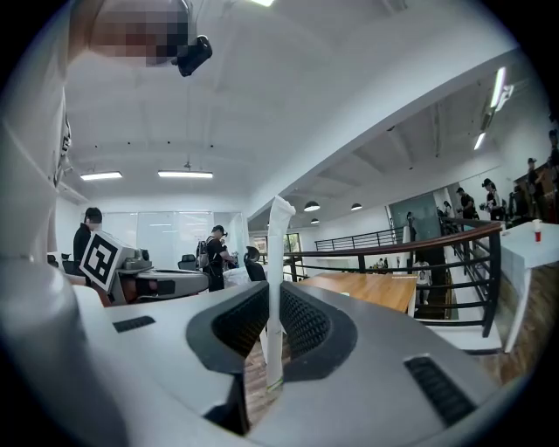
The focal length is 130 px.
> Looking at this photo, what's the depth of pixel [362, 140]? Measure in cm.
Somewhere near 123.4 cm.
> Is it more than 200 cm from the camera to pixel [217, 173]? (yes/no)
yes
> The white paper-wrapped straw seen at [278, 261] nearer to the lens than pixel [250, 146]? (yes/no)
yes
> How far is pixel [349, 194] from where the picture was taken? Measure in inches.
Around 265.0 in.
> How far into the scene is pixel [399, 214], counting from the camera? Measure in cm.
About 518.5 cm from the camera.
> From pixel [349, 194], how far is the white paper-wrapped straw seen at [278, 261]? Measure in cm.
Roughly 785.2 cm.
